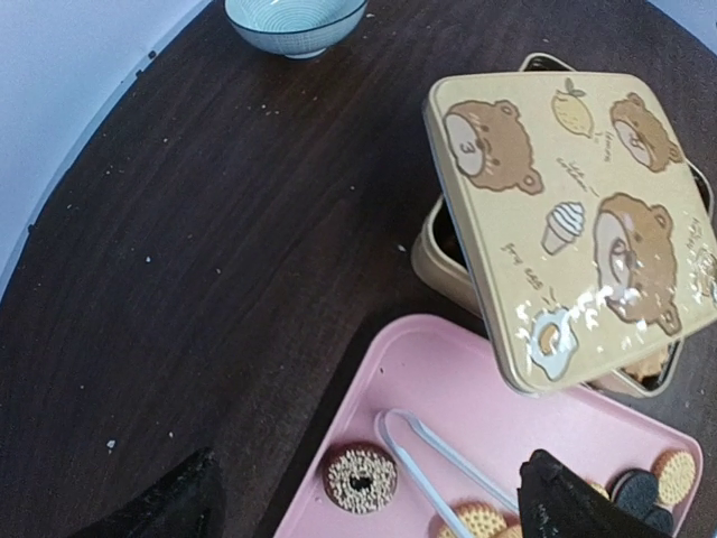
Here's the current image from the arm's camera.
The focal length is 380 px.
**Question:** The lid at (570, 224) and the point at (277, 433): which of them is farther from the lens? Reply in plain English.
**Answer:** Of the pair the lid at (570, 224) and the point at (277, 433), the one farther out is the point at (277, 433).

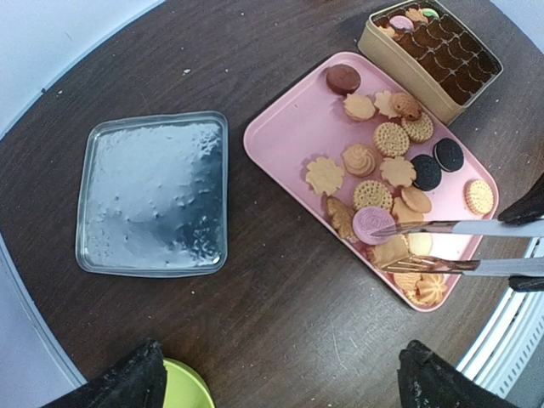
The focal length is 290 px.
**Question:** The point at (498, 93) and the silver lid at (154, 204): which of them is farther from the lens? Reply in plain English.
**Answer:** Of the pair the point at (498, 93) and the silver lid at (154, 204), the one farther out is the point at (498, 93).

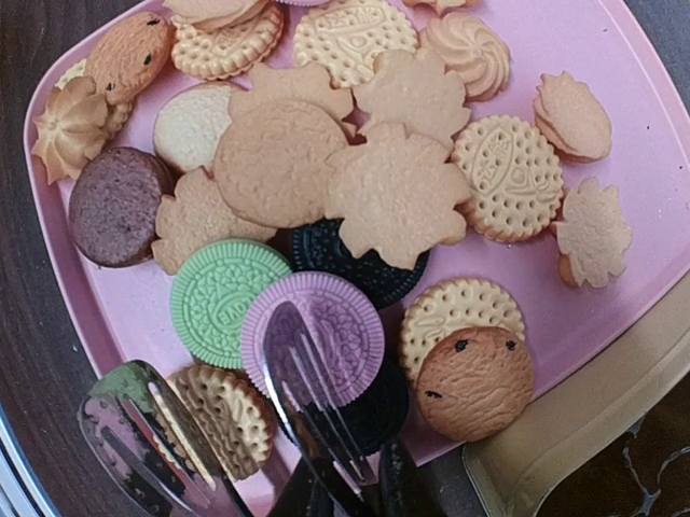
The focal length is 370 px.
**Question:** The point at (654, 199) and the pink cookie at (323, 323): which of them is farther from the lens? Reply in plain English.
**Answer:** Of the pair the point at (654, 199) and the pink cookie at (323, 323), the one farther out is the point at (654, 199).

